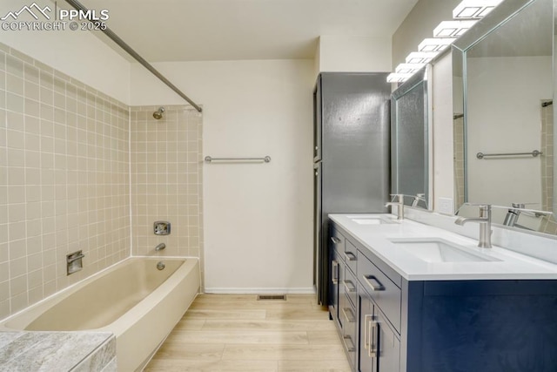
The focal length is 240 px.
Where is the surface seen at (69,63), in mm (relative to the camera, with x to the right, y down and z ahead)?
(-1532, -898, 1781)

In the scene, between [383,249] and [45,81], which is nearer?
[383,249]

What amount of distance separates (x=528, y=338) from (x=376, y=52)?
2.09 metres

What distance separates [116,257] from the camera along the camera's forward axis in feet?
7.50

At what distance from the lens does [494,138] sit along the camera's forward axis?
3.59ft

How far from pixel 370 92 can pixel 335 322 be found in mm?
1875

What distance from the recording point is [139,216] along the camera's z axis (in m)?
2.52

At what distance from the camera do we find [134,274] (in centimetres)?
237

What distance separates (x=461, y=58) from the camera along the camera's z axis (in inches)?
50.3

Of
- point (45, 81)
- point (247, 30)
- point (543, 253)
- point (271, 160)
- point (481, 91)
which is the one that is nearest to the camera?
point (543, 253)

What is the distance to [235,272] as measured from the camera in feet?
8.24

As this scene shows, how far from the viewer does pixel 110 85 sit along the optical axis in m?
2.24

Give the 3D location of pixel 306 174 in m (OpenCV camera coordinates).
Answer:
(0.29, -0.12, 2.48)

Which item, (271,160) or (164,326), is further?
(271,160)

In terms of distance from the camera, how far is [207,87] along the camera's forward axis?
2482 mm

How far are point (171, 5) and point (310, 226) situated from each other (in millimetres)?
2137

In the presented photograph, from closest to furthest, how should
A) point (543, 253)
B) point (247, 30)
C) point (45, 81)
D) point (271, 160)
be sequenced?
1. point (543, 253)
2. point (45, 81)
3. point (247, 30)
4. point (271, 160)

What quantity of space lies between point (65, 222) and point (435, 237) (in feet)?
7.77

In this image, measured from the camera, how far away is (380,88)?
208 centimetres

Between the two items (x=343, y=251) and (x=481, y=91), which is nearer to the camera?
(x=481, y=91)

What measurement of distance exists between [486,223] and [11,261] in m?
2.45

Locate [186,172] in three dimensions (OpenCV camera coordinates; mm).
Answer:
(-943, -134, 2498)

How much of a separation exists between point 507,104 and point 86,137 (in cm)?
265
